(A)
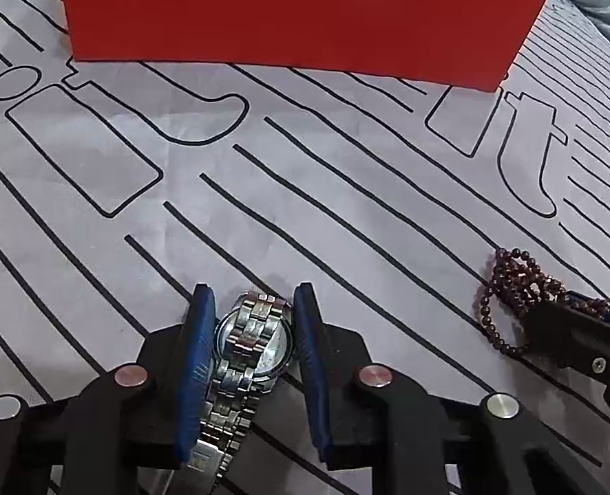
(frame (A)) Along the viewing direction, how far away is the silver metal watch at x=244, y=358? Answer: 11.8 cm.
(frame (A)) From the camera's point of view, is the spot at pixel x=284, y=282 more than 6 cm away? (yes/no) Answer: Yes.
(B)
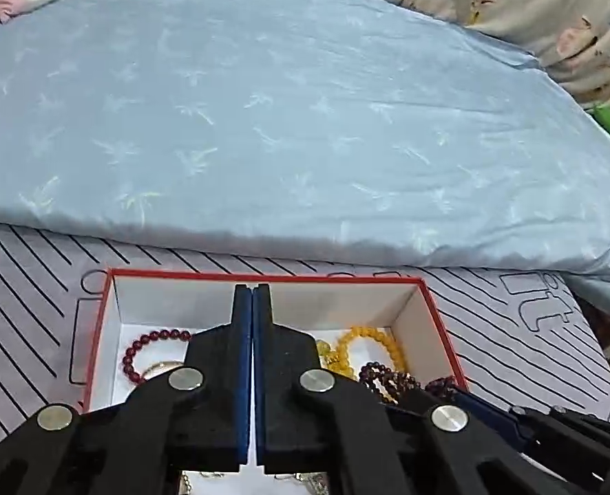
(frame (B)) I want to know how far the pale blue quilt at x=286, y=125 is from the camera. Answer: 48.0 cm.
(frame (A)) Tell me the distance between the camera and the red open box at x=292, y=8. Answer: 15.7 cm.
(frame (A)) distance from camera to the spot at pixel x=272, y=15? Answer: 15.9 cm.
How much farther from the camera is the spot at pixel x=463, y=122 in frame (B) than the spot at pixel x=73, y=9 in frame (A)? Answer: 48.3 cm.
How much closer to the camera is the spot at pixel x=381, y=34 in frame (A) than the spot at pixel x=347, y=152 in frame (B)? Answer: 29.5 cm.
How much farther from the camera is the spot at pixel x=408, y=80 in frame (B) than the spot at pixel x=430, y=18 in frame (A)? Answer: 51.8 cm.
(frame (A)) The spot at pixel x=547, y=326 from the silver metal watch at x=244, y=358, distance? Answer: 10.7 cm.
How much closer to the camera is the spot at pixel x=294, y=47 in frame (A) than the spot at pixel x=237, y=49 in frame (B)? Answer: 42.8 cm.
